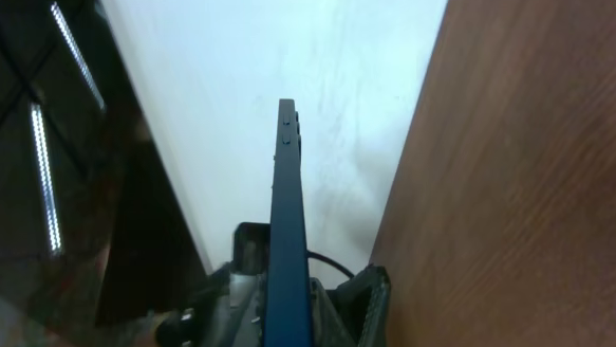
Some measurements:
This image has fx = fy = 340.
Depth estimate for the surface at (11, 160), please.
Answer: About 132.4 cm.
Which of the two, the surface at (381, 90) or the surface at (39, 209), is further from the camera?
Answer: The surface at (39, 209).
Estimate the camera's range to the surface at (570, 223).
Answer: 29.2 cm from the camera.
